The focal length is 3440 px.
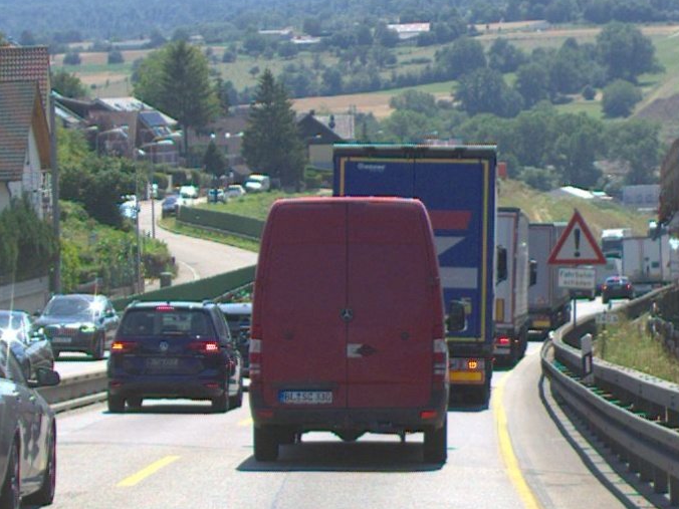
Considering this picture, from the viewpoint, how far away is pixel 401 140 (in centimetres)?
5386

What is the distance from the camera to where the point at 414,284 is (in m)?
33.1

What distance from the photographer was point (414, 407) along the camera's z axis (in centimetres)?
3307

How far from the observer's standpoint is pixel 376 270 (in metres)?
33.2

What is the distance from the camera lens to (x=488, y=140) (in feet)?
176

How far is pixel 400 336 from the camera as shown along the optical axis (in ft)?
109
